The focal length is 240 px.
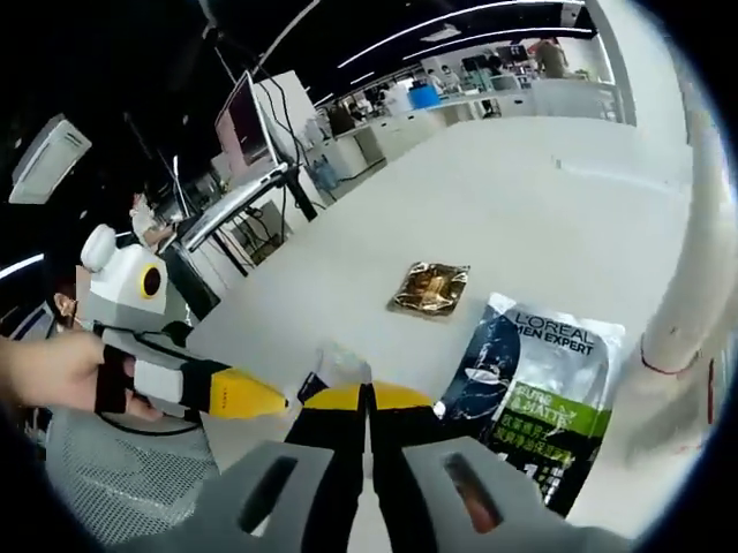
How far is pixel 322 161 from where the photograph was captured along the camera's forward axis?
133.89 inches

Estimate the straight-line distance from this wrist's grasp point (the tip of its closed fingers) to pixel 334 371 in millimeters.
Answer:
73

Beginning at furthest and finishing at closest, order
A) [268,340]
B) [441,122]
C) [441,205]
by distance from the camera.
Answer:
[441,122] > [441,205] > [268,340]

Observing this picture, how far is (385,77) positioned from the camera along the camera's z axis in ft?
12.686

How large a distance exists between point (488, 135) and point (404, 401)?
0.709 m

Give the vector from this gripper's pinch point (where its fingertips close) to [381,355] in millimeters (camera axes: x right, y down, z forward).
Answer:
(-1, 8, 55)

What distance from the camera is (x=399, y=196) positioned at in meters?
0.408

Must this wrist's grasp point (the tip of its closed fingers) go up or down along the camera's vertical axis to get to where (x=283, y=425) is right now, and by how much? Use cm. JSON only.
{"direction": "down", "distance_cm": 6.7}

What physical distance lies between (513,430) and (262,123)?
1.856ft

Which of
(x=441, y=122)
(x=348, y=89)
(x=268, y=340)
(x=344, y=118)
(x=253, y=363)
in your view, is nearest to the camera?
(x=253, y=363)

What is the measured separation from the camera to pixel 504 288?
179mm

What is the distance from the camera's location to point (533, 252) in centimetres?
19.0

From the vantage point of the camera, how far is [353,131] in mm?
2838

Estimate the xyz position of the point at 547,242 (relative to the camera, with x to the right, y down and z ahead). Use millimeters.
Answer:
(178, -32, 190)

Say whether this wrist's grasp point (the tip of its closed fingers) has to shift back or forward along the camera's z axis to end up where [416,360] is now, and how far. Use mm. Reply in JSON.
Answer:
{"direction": "forward", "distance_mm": 39}

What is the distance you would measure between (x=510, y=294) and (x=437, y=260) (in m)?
0.087

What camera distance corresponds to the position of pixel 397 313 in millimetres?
210

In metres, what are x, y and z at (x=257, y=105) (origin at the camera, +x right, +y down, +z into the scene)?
(-0.220, -0.342, 0.362)

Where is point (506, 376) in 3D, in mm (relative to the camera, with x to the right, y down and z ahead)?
(86, 62, 123)

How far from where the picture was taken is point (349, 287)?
0.267 metres

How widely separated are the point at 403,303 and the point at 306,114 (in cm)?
443.1

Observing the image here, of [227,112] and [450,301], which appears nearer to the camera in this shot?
[450,301]

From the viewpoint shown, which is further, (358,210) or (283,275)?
(358,210)

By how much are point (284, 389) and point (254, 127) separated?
0.502m

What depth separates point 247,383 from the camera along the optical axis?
119mm

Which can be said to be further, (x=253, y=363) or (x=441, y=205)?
(x=441, y=205)
